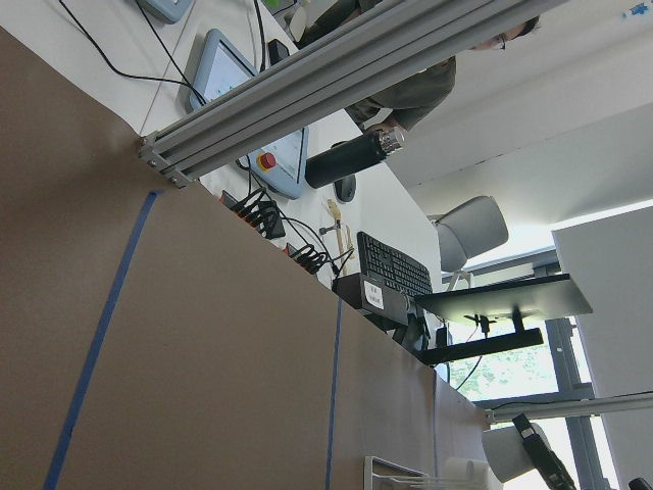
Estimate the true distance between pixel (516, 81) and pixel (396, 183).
1.196 m.

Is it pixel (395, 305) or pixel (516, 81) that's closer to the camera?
Pixel (395, 305).

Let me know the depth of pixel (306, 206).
1.034 m.

